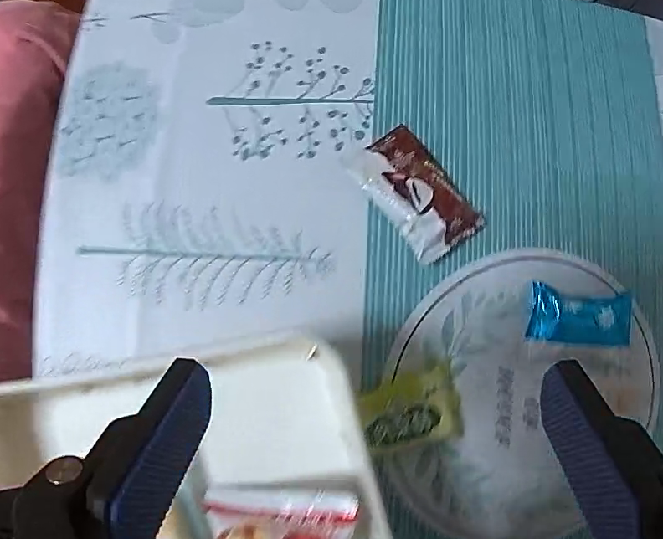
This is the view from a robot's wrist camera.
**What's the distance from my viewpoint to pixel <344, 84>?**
About 0.321 metres.

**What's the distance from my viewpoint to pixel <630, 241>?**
About 0.324 metres.

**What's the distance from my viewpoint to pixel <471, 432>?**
About 0.306 metres.

